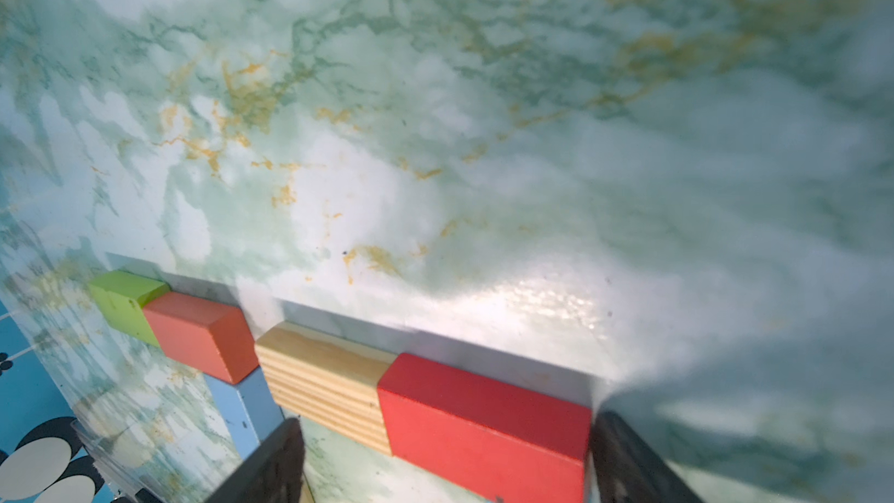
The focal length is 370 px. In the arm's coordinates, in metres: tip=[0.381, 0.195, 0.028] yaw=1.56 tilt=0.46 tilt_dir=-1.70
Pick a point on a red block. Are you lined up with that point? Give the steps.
Red block: pixel (480, 435)
Spot straight below the gripper: (451, 421)
Offset right in the image ≈ 0.008 m
Offset up in the image ≈ -0.001 m
Image right, in the arm's axes = (cos(yaw), sin(yaw)) = (cos(1.56), sin(1.56)) = (0.011, 1.000)
Image up, in the arm's axes = (-sin(yaw), cos(yaw)) = (-1.000, 0.011)
Move = offset right · image right + offset up · image up = 0.008 · (0.011, 1.000) + (-0.001) · (-1.000, 0.011) = (0.001, 0.008) m
Target = tip + move = (0.381, 0.195) + (0.001, 0.008) = (0.382, 0.203) m
Length of the move = √(0.001² + 0.008²) = 0.008 m
Lined up (within 0.02 m)? 0.008 < 0.02, so yes
